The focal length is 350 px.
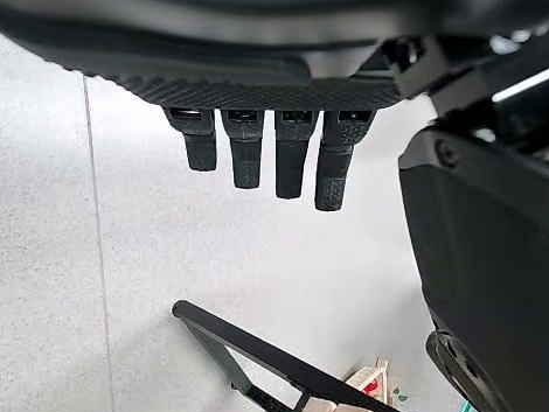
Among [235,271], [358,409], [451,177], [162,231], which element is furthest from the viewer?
[235,271]

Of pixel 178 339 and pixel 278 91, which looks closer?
pixel 278 91

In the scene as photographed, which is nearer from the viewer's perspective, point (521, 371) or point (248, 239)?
point (521, 371)

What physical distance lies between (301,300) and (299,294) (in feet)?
0.07

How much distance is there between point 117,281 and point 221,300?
0.802 feet

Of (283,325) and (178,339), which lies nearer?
(178,339)

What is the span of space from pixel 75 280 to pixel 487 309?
1.800 ft

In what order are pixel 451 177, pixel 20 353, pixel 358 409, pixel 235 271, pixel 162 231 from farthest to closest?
pixel 235 271 → pixel 162 231 → pixel 20 353 → pixel 358 409 → pixel 451 177

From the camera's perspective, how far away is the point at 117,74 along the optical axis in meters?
0.07

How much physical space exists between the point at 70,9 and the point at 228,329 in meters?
0.56

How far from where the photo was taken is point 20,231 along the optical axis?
1.446 ft

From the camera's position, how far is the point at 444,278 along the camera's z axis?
0.242 feet

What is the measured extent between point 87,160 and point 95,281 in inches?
7.13

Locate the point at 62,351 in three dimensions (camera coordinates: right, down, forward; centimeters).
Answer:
(-30.6, 21.1, 49.4)

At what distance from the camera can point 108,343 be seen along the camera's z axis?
21.55 inches

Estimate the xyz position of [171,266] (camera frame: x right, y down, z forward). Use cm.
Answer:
(-18.5, 10.8, 62.3)

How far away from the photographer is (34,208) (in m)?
0.45

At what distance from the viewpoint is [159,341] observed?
62.3 centimetres

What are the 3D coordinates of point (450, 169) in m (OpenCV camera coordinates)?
(0.031, -0.006, 0.063)

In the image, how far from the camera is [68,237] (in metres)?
0.48

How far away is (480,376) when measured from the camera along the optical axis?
7.6 centimetres

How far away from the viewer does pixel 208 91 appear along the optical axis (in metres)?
0.08

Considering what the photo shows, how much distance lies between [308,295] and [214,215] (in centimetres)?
45.0
